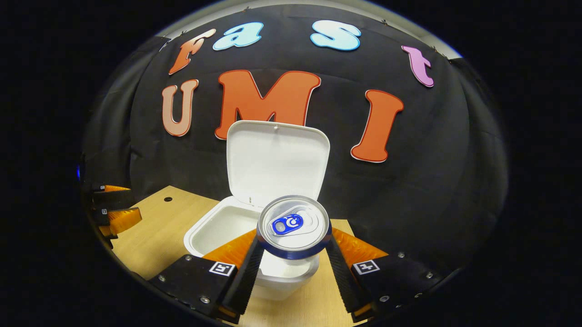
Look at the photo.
- Distance from camera to the surface at column 284, row 100: does it exceed 30 cm?
- Yes.
- Compute the norm of the vector from the blue pop can at column 294, row 225 to the bin at column 218, row 229. Roughly is fine. Answer in a sentence.
- A straight line from the blue pop can at column 294, row 225 to the bin at column 218, row 229 would be 24 cm long.
- Estimate the camera's range to the bin at column 218, row 229. Roughly is fine. Answer in a sentence.
- The range from the camera to the bin at column 218, row 229 is 26 cm.
- The blue pop can at column 294, row 225 or the surface at column 248, row 154, farther from camera? Answer in a sentence.
- Comparing the surface at column 248, row 154 and the blue pop can at column 294, row 225, the more distant object is the surface at column 248, row 154.
- How much further away from here is the surface at column 342, row 156 than the surface at column 283, row 235? Roughly is fine. Answer in a sentence.
- Subtracting the depth of the surface at column 283, row 235 from that of the surface at column 342, row 156 gives 40 cm.
